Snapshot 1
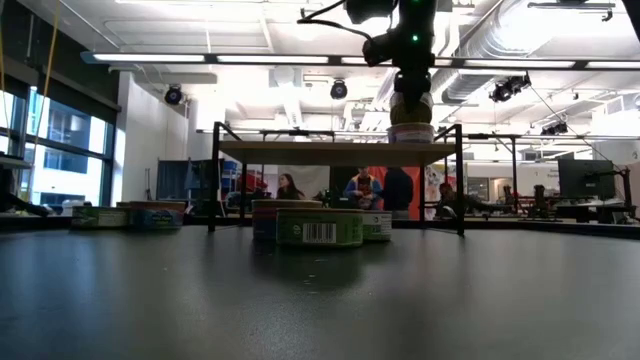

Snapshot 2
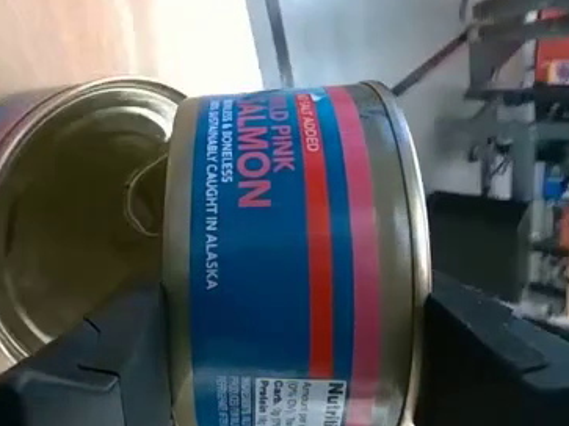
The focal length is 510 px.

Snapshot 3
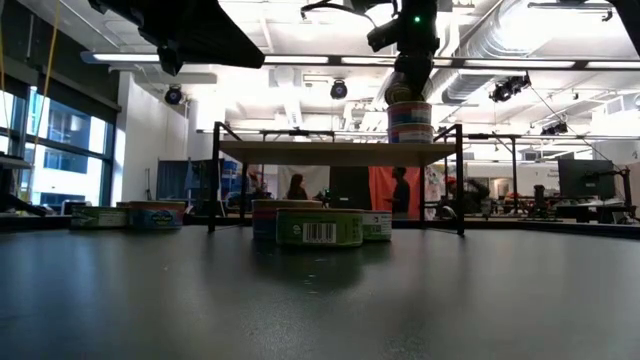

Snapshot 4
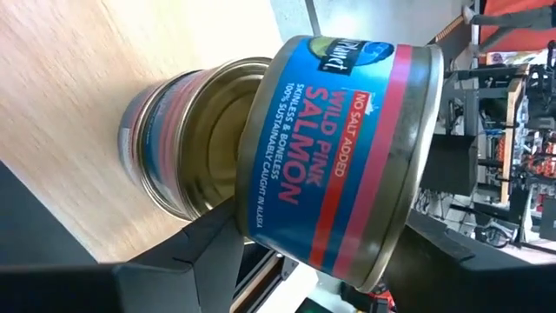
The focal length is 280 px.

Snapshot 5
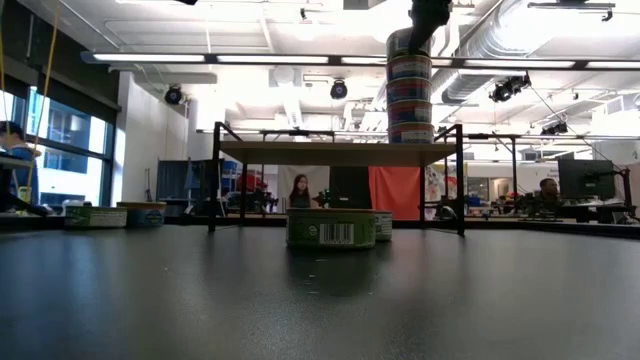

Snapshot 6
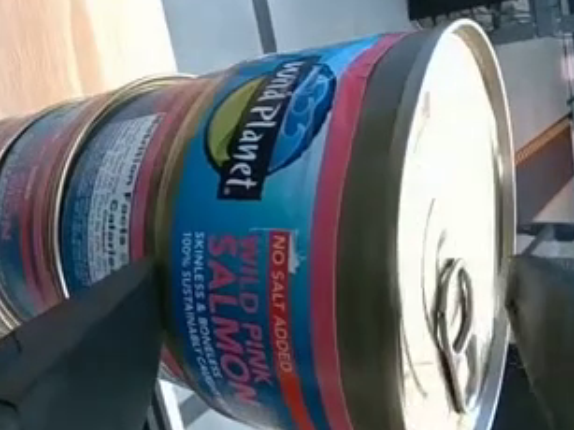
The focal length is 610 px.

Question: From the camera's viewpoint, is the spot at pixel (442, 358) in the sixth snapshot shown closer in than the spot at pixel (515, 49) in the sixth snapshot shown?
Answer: yes

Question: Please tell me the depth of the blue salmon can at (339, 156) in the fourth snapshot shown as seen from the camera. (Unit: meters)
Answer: 0.072 m

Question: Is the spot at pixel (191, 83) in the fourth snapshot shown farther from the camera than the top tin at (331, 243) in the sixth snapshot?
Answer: yes

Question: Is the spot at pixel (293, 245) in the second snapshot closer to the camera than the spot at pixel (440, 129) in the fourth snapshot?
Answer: yes

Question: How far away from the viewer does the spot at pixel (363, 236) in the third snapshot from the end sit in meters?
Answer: 0.074 m

